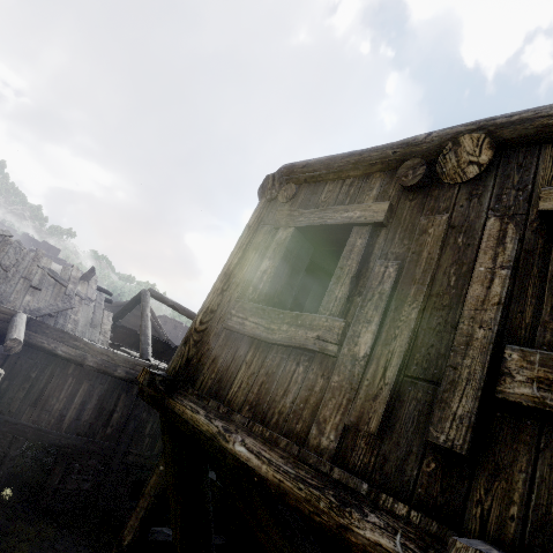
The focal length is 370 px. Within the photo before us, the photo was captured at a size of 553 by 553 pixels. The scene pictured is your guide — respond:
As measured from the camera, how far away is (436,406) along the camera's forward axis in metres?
2.13

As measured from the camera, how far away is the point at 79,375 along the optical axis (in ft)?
39.8

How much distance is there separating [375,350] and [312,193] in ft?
6.79

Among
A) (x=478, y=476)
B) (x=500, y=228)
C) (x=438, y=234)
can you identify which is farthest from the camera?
(x=438, y=234)

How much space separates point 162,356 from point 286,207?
20.0 meters

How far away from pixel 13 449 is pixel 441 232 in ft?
43.7

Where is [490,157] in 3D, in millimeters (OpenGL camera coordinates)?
(1600, 897, -2859)

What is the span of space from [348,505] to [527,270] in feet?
5.71

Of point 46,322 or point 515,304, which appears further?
point 46,322

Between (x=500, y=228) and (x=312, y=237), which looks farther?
(x=312, y=237)

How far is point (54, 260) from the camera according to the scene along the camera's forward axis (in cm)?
5936

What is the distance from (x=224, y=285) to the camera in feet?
13.3

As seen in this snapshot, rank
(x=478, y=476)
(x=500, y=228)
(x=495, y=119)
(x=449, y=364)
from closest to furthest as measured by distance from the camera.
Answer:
(x=478, y=476)
(x=449, y=364)
(x=500, y=228)
(x=495, y=119)

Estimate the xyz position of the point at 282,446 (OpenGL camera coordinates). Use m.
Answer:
(0.03, -1.15, -2.53)

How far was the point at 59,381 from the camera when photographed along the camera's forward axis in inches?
462

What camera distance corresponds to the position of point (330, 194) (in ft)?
12.7

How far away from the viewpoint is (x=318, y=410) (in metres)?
2.59

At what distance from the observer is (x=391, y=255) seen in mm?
3004

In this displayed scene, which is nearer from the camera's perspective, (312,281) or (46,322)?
(312,281)

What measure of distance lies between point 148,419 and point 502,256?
45.0 ft

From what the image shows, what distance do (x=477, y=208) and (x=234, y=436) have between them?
247 cm

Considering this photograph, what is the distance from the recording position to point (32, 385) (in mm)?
11259

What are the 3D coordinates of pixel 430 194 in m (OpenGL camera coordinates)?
(1.25, 0.67, -3.09)
